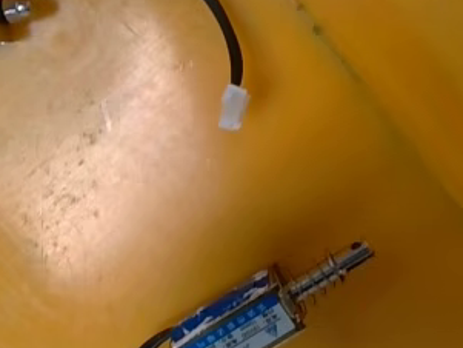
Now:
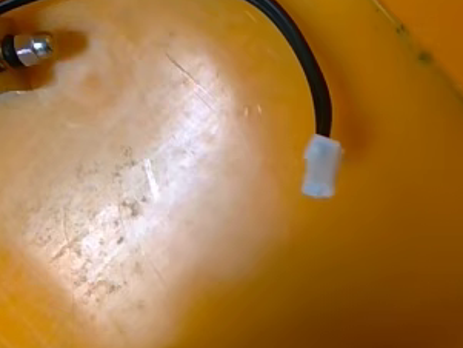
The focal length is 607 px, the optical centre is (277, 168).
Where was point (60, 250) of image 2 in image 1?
[32, 169]
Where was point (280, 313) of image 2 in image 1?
[204, 221]
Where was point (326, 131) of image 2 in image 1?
[238, 82]
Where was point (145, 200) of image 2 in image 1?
[101, 132]
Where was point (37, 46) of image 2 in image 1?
[20, 8]
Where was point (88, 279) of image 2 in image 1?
[54, 192]
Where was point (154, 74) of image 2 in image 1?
[110, 34]
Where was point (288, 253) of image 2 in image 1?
[211, 175]
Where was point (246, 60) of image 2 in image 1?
[182, 26]
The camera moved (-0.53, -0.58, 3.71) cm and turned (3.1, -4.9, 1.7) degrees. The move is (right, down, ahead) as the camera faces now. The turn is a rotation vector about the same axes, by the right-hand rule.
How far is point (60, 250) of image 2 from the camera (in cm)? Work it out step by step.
Same point in image 1: (32, 169)
Lens distortion: small
Without the rotation = (32, 169) rotated by (-3.1, 4.9, -1.7) degrees = (91, 208)
Parallax in y = 208 - 250 = -42 px
Pixels from centre = 208 - 168 = 40 px
Depth = (focal length × move down - pixels from centre × move ahead) / parallax = (607 × (-0.58) - 40 × 3.71) / (-42) = (-352.06 - 148.4) / (-42) = -500.46 / (-42) = 11.9 cm
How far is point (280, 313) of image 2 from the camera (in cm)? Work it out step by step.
Same point in image 1: (204, 221)
Lens distortion: small
Without the rotation = (204, 221) rotated by (-3.1, 4.9, -1.7) degrees = (258, 255)
Parallax in y = 255 - 313 = -58 px
Pixels from centre = 255 - 168 = 87 px
Depth = (focal length × move down - pixels from centre × move ahead) / parallax = (607 × (-0.58) - 87 × 3.71) / (-58) = (-352.06 - 322.77) / (-58) = -674.83 / (-58) = 11.6 cm
